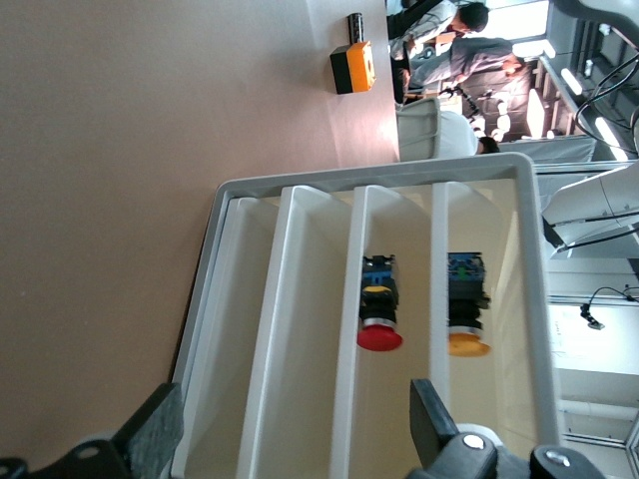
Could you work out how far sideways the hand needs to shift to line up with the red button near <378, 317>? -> 56 mm right
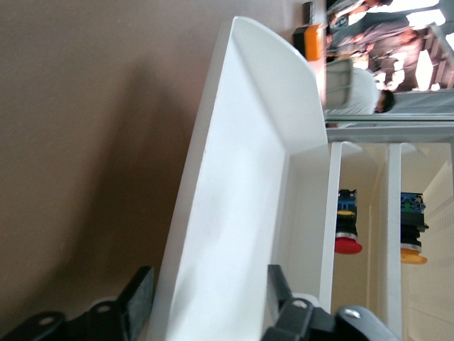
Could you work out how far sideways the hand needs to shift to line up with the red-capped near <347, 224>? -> 156 mm right
